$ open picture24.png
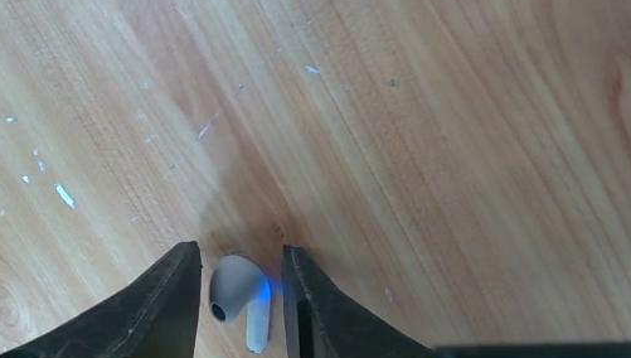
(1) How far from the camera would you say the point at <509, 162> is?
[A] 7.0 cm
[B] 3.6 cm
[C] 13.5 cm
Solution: C
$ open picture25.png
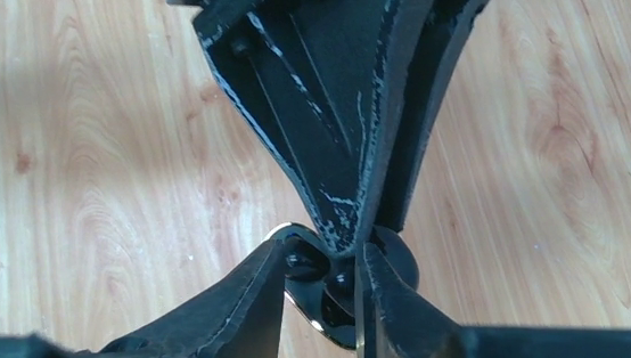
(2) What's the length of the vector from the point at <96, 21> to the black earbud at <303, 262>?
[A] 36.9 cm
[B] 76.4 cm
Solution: A
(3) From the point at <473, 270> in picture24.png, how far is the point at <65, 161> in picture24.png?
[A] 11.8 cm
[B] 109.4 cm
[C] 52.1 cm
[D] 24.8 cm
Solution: A
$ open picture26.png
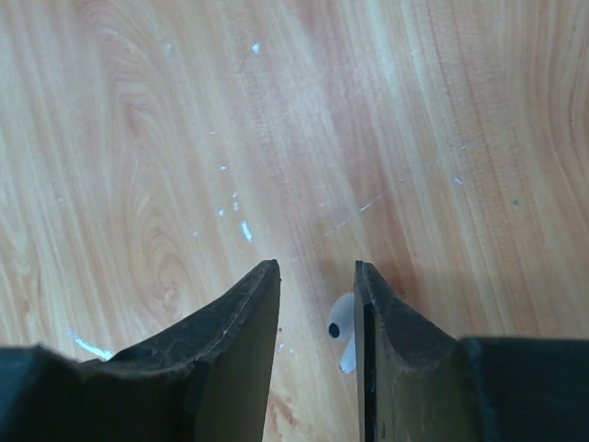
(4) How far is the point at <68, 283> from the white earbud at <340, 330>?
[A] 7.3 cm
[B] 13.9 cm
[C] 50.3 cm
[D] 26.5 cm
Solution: B
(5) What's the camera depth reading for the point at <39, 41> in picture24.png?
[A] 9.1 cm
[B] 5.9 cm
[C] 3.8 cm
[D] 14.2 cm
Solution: D
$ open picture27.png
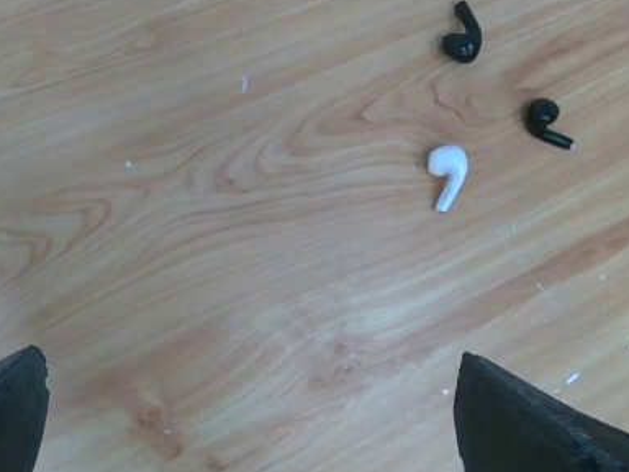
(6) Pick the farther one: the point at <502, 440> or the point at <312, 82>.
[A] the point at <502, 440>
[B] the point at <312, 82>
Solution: B
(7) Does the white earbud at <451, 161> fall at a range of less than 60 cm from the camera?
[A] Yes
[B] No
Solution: A
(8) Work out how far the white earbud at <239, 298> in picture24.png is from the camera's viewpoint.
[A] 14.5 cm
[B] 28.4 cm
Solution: A
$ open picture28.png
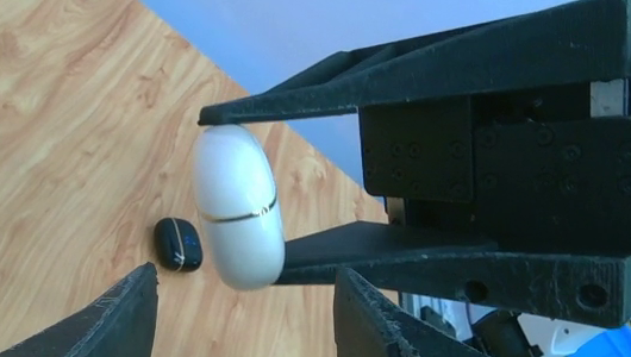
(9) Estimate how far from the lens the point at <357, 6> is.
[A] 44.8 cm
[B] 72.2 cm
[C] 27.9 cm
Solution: B
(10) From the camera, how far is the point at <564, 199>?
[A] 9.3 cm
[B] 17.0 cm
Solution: B
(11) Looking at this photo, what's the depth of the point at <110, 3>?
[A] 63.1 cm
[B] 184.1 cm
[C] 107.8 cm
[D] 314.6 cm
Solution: A
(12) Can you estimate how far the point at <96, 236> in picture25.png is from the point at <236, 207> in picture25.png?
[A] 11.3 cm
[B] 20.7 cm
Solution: A
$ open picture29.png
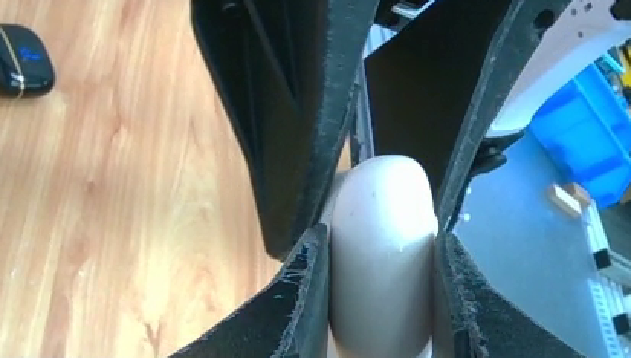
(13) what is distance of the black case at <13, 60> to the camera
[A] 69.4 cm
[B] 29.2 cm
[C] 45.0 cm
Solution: C
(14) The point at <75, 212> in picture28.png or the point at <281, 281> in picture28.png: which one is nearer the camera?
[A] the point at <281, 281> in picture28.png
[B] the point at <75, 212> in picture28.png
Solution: A
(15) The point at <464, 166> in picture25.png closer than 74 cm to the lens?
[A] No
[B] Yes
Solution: B
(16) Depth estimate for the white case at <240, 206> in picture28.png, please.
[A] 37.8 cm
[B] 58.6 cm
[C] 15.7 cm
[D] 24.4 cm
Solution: C
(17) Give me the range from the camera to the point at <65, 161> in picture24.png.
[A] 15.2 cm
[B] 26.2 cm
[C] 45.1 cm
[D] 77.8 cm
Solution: A
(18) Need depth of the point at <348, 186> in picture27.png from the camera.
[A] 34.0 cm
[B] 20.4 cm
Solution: A
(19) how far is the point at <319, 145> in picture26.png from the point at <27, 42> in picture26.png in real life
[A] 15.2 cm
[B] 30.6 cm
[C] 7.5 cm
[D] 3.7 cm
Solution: A
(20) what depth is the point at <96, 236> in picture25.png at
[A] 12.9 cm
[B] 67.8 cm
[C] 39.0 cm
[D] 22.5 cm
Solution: C
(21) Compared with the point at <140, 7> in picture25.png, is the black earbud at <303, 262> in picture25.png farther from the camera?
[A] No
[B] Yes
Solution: A
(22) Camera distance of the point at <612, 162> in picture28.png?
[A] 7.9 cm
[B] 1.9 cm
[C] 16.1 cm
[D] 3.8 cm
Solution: C
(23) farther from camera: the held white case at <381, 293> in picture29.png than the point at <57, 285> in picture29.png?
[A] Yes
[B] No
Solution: B
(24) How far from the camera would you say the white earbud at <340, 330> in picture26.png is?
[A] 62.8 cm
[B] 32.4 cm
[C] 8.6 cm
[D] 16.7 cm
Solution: D
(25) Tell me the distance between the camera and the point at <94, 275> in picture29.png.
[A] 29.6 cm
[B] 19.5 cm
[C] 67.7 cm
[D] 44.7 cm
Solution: D
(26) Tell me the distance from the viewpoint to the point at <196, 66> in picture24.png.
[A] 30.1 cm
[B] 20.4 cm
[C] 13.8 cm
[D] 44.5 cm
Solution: C
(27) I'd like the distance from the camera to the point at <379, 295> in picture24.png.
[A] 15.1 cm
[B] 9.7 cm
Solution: A
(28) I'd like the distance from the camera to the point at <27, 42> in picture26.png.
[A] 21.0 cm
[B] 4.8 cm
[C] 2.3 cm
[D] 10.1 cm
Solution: A
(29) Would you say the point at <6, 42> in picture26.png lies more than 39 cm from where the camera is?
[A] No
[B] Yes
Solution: A
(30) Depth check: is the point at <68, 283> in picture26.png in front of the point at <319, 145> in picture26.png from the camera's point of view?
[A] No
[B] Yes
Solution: A
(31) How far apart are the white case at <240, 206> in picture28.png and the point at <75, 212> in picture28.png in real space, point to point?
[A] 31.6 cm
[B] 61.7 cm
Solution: A
